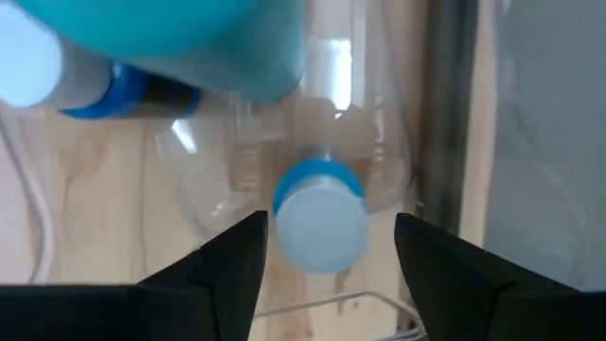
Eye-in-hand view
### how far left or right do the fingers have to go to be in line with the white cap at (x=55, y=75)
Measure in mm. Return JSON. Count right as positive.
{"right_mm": -75}

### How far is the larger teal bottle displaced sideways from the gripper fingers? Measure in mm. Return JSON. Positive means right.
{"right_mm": -37}

